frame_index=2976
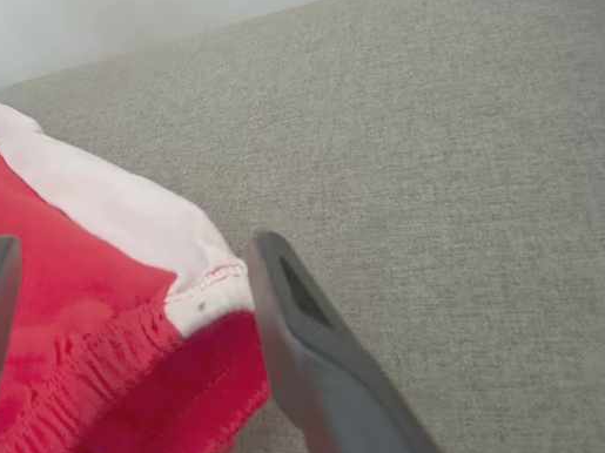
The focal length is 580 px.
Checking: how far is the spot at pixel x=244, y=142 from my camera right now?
9.9 inches

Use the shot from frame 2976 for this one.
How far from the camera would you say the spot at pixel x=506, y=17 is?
11.1 inches

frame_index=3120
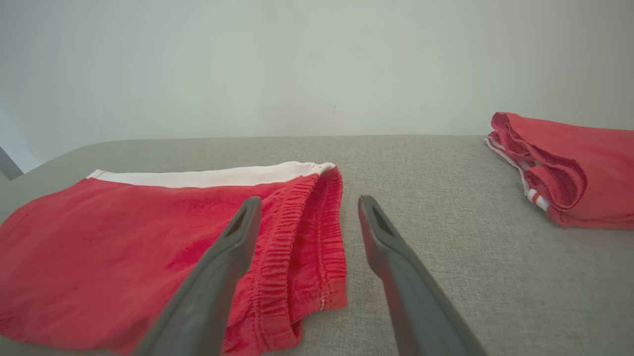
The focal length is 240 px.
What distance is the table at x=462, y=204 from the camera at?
8.8 inches

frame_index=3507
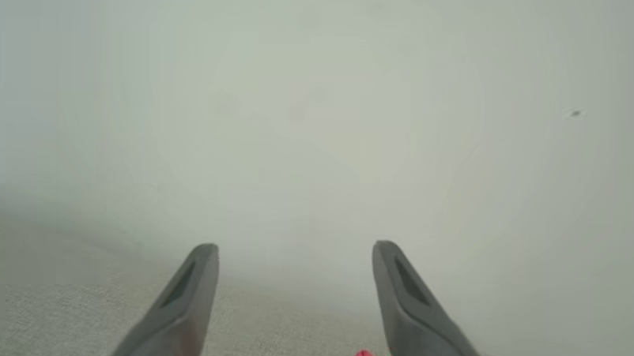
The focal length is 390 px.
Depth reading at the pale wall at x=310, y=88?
16.2 inches

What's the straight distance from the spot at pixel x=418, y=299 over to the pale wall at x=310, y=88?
13.7 inches

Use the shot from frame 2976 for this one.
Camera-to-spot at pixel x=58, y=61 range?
21.6 inches

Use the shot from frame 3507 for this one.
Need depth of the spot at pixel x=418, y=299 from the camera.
3.4 inches

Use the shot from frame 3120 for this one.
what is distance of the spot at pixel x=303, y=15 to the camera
17.9 inches

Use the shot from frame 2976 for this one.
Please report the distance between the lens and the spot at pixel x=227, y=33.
14.0 inches

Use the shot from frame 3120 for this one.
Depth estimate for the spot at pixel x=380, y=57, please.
18.4 inches

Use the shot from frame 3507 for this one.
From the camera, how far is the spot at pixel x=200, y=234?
19.0 inches

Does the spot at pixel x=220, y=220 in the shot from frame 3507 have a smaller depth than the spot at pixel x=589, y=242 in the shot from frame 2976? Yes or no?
No

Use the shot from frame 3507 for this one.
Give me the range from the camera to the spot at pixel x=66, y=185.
18.9 inches

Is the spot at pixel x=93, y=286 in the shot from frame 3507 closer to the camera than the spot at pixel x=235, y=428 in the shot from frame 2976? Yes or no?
No

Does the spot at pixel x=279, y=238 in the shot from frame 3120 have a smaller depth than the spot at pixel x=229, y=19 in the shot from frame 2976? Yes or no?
Yes

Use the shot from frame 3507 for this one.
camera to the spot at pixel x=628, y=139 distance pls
15.2 inches

